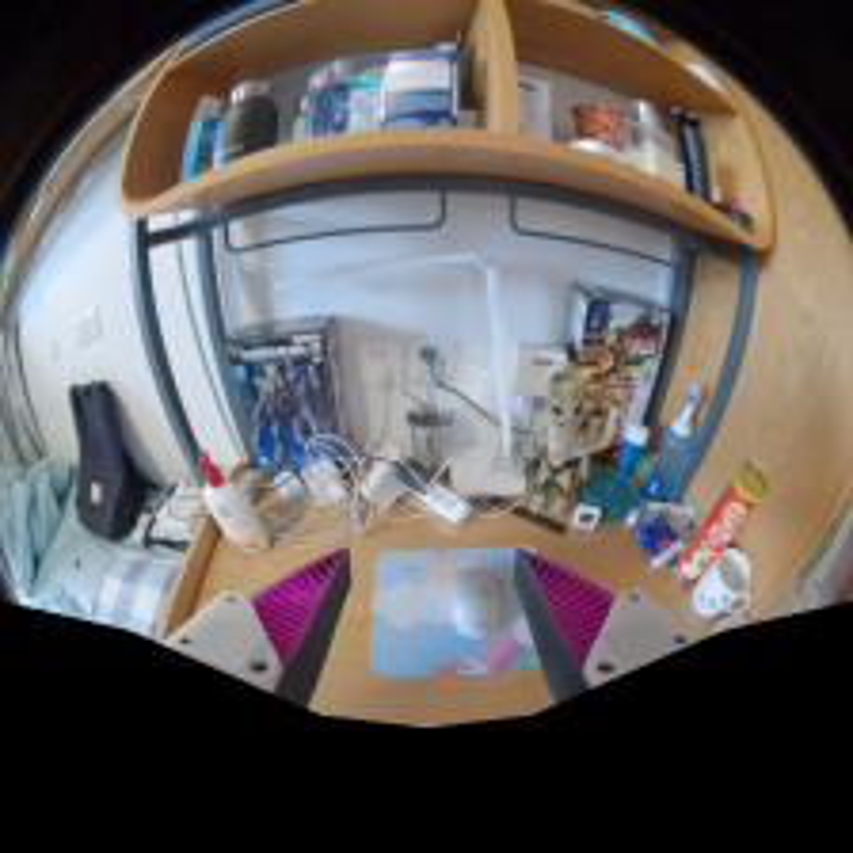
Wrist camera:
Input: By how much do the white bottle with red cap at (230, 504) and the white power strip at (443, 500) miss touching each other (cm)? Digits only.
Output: 26
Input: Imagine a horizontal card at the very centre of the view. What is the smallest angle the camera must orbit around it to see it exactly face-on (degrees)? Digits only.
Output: 55
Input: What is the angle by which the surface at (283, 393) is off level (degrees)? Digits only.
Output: 90
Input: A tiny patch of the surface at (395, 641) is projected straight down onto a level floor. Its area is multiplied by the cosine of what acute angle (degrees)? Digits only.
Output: 0
